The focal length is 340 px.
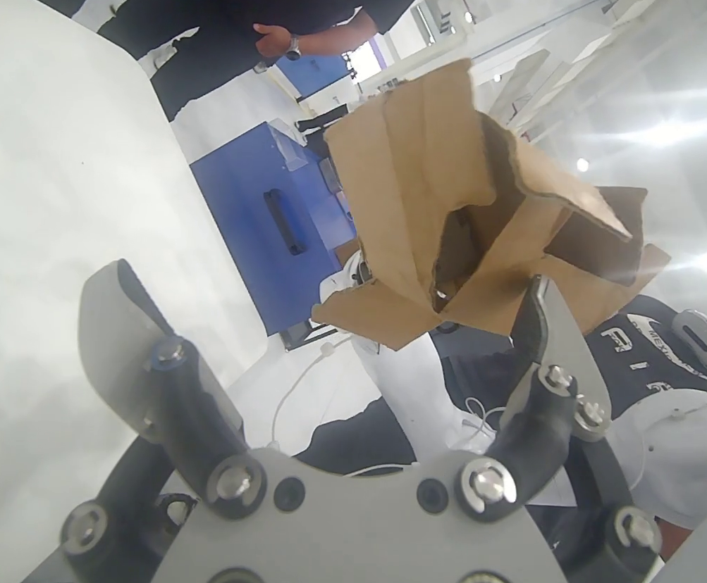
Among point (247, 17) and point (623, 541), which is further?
point (247, 17)

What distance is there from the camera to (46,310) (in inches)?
11.84

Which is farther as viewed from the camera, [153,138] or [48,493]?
[153,138]

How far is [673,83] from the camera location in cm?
374.6

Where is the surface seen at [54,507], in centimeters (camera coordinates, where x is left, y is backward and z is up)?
(22.7, -25.4, -16.4)

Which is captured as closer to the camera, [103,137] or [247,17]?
[103,137]

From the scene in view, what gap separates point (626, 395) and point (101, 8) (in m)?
2.692

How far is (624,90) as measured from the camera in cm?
440.5

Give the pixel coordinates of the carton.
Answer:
[413,200]

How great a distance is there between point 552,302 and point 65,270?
0.417 metres

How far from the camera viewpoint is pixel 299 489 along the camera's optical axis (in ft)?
0.205

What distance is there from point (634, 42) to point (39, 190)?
21.430ft

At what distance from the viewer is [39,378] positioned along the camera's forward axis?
0.908 ft

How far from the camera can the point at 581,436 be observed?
0.080 m

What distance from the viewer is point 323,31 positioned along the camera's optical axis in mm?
1005

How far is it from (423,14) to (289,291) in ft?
22.463

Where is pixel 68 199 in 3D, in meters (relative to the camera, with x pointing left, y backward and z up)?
(0.316, -0.359, 0.101)

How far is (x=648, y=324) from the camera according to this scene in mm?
723
